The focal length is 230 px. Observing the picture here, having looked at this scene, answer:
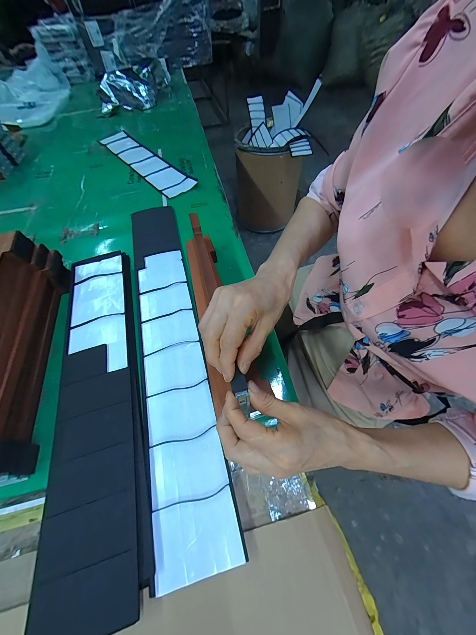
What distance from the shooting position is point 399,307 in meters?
0.198

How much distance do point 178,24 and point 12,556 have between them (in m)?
1.941

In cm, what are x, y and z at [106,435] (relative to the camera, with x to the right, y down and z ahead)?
(-16.2, 14.6, 28.6)

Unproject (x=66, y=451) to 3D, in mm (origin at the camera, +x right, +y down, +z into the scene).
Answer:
(-206, 161, 278)

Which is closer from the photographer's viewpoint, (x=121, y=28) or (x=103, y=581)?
(x=103, y=581)

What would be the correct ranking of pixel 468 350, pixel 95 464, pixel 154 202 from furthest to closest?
pixel 154 202 → pixel 95 464 → pixel 468 350

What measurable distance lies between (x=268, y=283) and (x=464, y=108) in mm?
157

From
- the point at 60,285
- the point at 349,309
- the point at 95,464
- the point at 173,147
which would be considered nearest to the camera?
the point at 349,309

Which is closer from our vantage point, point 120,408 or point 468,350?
point 468,350

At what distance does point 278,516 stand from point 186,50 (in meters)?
1.939

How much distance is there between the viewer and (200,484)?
266 mm

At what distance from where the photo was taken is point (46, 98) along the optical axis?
3.379 feet

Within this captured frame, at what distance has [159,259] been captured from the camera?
0.472 m

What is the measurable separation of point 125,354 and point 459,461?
1.326 ft

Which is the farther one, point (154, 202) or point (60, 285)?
point (154, 202)

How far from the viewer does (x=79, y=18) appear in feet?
3.304

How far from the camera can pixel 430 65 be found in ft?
0.543

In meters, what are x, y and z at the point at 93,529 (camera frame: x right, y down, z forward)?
(-0.148, 0.217, 0.237)

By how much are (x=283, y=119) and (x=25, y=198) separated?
4.120 ft

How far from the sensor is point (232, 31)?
1.882 metres

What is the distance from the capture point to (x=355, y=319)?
23.6cm

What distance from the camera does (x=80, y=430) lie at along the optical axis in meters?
0.290

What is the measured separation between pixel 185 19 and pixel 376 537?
2.304 m
